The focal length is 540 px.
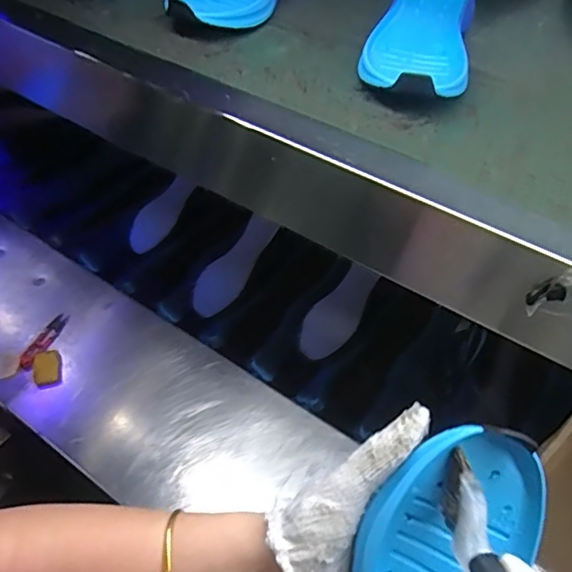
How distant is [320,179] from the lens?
925 millimetres

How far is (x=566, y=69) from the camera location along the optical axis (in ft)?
1.77

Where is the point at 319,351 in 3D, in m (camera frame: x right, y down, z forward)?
(0.052, 0.104, 0.867)

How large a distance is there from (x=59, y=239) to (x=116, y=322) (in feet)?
0.93

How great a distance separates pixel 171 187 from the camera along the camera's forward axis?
103.2cm

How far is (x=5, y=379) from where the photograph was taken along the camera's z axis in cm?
78.1

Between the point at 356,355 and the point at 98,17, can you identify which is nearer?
the point at 98,17

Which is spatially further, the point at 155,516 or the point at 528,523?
the point at 155,516

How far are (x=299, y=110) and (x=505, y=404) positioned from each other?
0.54 m

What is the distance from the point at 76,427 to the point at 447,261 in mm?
597

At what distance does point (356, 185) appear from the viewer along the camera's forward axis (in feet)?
2.98

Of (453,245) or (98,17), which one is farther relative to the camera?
(453,245)

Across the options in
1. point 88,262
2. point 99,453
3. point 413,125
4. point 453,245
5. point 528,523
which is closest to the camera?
point 528,523

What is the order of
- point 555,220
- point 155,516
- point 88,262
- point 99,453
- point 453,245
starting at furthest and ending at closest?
point 88,262, point 453,245, point 99,453, point 555,220, point 155,516

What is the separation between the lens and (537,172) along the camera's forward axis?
0.43 m

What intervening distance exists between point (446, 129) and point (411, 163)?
0.06m

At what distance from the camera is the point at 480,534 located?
0.28m

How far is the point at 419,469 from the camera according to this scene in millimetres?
302

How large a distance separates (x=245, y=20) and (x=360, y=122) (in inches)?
7.98

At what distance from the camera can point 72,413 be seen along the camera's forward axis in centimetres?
75.3

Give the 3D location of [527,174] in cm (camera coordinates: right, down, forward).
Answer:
(18.7, -8.6, 42.7)

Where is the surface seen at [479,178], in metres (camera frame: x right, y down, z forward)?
(0.147, -0.082, 0.421)

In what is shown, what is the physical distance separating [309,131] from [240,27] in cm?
19.3
